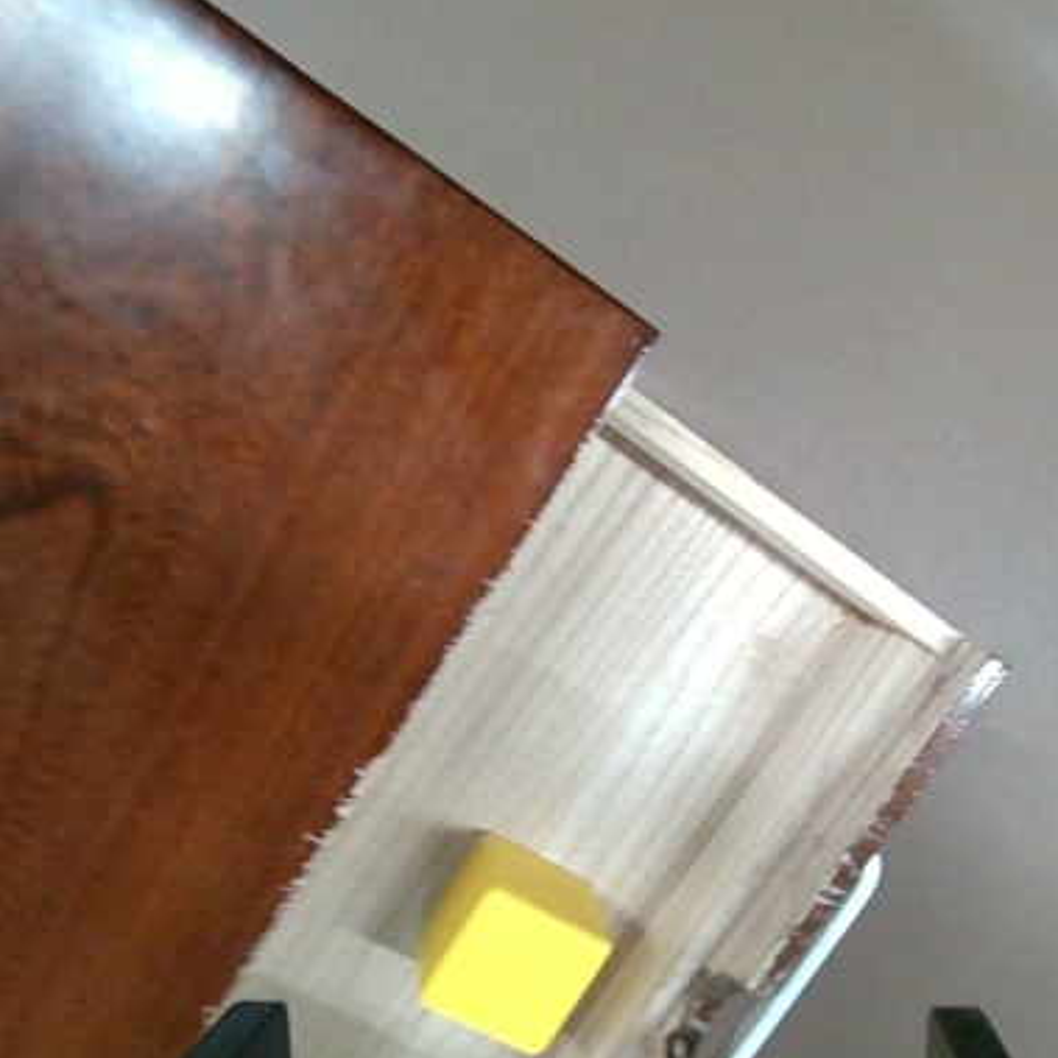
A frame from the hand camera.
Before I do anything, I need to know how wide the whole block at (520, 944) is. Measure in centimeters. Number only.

6.2

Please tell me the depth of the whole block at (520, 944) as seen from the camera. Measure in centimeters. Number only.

36.5

